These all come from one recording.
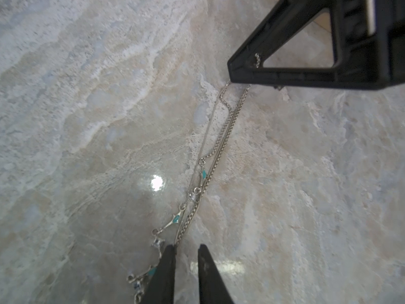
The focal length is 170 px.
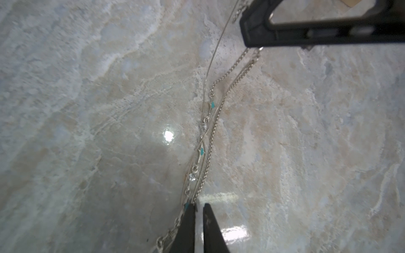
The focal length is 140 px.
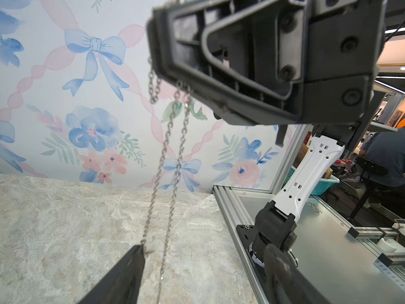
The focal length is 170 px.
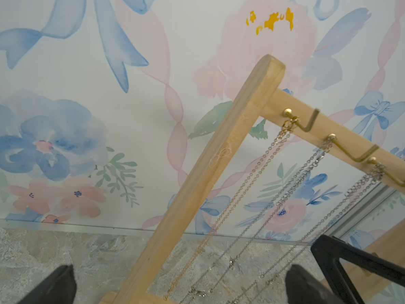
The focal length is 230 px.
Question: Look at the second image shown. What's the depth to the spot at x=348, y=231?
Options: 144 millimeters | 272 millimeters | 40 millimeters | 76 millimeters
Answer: 144 millimeters

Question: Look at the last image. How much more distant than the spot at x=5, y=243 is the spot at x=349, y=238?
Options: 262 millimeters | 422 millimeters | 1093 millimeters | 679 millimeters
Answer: 422 millimeters

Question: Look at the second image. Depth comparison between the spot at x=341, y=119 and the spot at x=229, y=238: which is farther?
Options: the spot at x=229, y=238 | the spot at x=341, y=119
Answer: the spot at x=341, y=119

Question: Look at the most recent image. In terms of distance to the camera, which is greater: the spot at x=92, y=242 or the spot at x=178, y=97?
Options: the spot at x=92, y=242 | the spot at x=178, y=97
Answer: the spot at x=92, y=242

